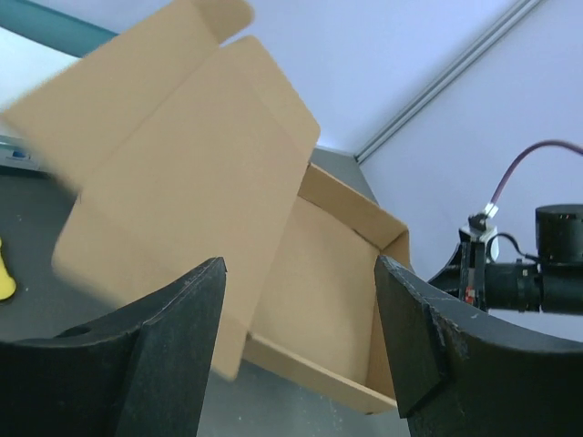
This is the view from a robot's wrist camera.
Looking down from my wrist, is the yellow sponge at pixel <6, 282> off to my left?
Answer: yep
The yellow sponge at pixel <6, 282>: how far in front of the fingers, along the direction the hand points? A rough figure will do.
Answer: approx. 0.08m
